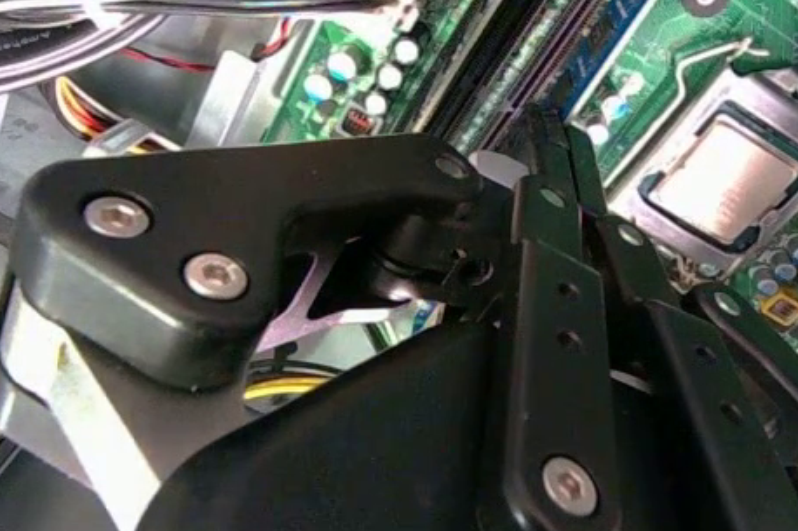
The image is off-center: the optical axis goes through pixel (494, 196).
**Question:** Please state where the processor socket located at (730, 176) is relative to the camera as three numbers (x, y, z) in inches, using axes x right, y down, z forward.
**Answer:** (2.6, -0.2, 7.6)

